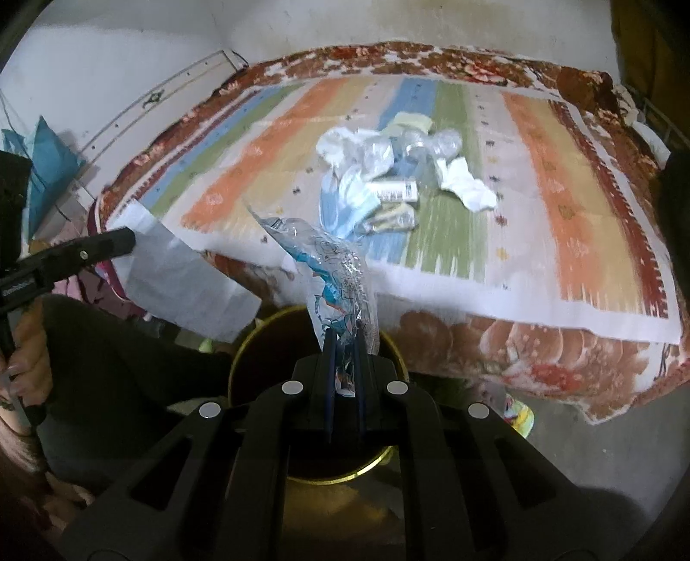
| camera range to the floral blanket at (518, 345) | 266 mm. |
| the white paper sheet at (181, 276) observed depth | 177 mm. |
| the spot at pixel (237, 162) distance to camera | 556 mm. |
